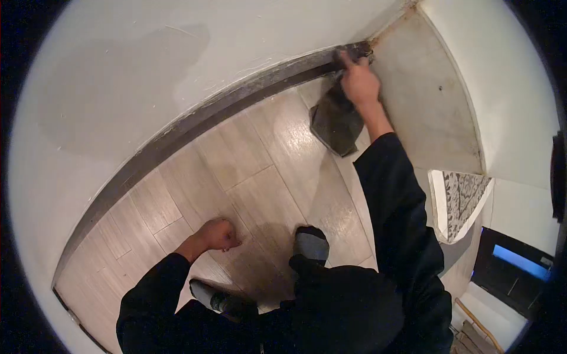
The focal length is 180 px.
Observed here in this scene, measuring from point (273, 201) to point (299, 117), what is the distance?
0.234m

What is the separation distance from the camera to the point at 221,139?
44.0cm

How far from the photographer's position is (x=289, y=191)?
48.5 cm

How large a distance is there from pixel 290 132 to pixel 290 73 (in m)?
0.155

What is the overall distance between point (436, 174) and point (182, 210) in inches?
30.89

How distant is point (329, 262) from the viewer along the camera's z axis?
0.522 m

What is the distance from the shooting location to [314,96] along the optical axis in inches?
18.15

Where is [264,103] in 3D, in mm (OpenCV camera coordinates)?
(-57, -189, 443)

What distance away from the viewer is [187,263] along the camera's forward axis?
0.303m

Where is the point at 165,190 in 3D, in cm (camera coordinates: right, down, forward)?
(-34.3, 3.9, 43.0)

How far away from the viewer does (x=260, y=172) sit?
0.468 metres

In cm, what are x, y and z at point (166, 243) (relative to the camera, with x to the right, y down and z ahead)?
(-37.4, 20.7, 44.8)

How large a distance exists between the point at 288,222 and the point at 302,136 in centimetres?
23.7

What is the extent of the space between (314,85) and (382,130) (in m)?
0.239

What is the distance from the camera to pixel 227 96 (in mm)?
360

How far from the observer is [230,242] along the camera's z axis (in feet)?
1.522

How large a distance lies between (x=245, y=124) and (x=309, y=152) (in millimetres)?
183

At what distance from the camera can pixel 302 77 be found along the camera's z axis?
17.67 inches
